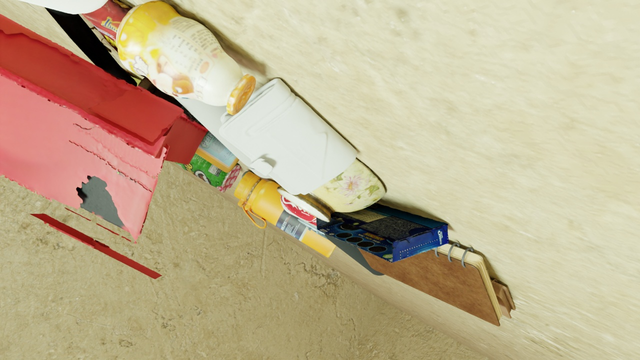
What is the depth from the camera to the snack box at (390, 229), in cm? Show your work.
Edges: (333, 213), (443, 245)
Real size across the view ≈ 13.5 cm
Size in pixels = √((443 - 333)² + (245 - 213)²) = 115 px
Focal length ≈ 460 px
Depth = focal length · real size / size in pixels = 460 · 13.5 / 115 = 54.0 cm
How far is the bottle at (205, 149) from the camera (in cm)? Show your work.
Edges: (139, 81), (231, 170)
Real size across the view ≈ 16.9 cm
Size in pixels = √((231 - 139)² + (170 - 81)²) = 128 px
Depth = focal length · real size / size in pixels = 460 · 16.9 / 128 = 60.7 cm
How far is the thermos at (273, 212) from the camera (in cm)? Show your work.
Edges: (235, 187), (335, 245)
Real size across the view ≈ 23.4 cm
Size in pixels = √((335 - 235)² + (245 - 187)²) = 116 px
Depth = focal length · real size / size in pixels = 460 · 23.4 / 116 = 92.8 cm
